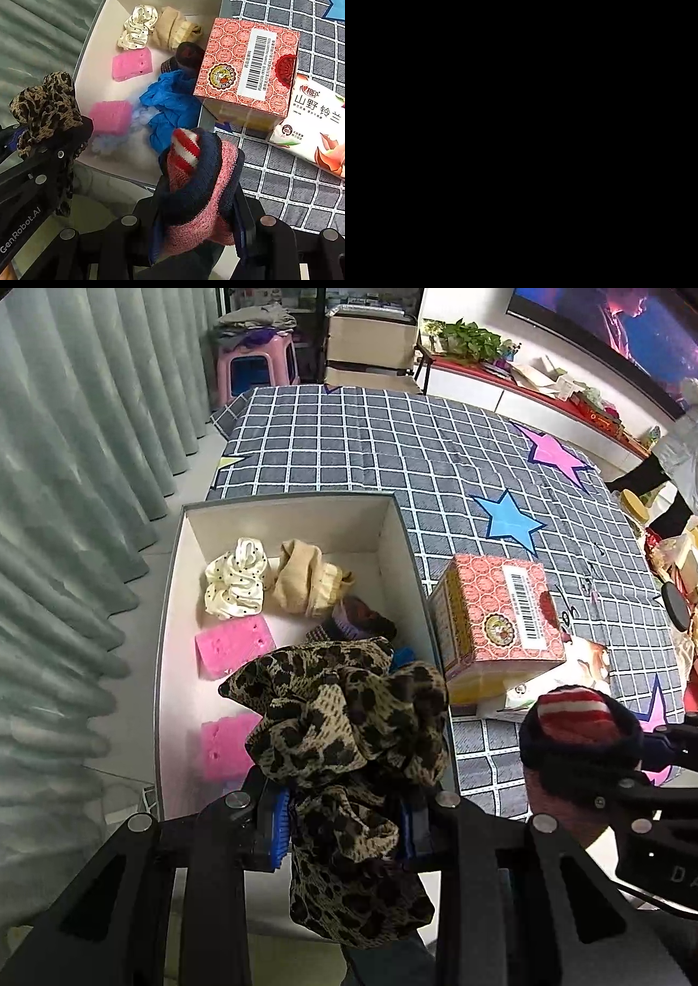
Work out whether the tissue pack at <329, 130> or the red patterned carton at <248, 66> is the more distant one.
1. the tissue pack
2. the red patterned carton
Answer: 1.
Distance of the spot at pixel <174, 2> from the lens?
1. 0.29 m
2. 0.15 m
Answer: 1.
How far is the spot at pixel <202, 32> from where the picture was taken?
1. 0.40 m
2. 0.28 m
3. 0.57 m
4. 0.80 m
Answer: 2.
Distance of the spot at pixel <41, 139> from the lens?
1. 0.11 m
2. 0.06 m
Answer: 1.
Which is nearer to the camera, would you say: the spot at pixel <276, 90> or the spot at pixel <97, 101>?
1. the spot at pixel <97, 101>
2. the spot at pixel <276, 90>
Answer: 2.
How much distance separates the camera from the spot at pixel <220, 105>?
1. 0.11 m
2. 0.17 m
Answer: 2.
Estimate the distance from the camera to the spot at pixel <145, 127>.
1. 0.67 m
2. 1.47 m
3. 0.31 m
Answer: 3.
